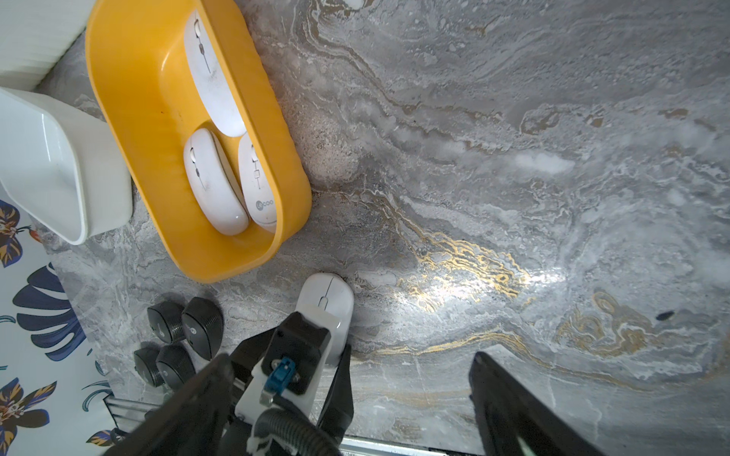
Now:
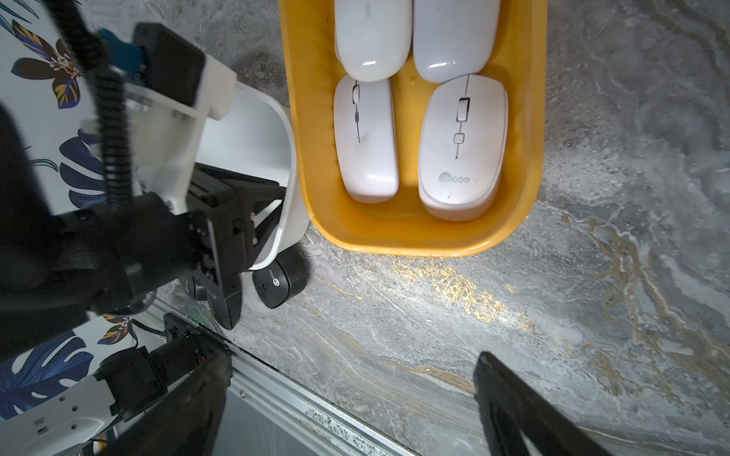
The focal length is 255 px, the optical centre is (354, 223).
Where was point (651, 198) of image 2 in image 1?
[375, 162]
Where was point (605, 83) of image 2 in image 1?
[318, 100]
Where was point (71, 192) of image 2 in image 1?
[33, 336]
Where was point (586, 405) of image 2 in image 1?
[423, 327]
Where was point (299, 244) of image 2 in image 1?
[211, 297]
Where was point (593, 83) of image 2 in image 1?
[312, 103]
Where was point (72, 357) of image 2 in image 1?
out of view
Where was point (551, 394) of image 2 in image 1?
[402, 330]
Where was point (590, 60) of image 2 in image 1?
[303, 90]
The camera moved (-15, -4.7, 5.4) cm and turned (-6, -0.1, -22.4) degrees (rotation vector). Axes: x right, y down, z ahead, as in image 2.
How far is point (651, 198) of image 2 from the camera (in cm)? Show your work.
Match in image 1: (375, 162)
Lens distortion: small
Without the rotation = (375, 162) rotated by (6, 0.1, 22.4) degrees = (404, 147)
Disparity in x = 404 − 651 = -247 px
Pixels from centre = 404 − 354 = 50 px
Depth = (focal length × move right − pixels from centre × move ahead) / disparity = (255 × (-15) − 50 × 5.4) / (-247) = (-3825 − 270) / (-247) = -4095 / (-247) = 16.6 cm
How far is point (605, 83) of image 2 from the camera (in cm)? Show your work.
Match in image 1: (318, 100)
Lens distortion: small, but non-square pixels can throw off triangulation
Estimated depth ≈ 16.5 cm
